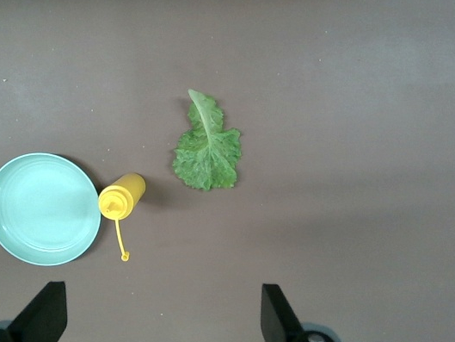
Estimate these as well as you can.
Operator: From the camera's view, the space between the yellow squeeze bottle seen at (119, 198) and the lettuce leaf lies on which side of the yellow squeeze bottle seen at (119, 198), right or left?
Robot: right
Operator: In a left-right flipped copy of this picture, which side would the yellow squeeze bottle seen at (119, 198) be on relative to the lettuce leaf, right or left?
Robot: right
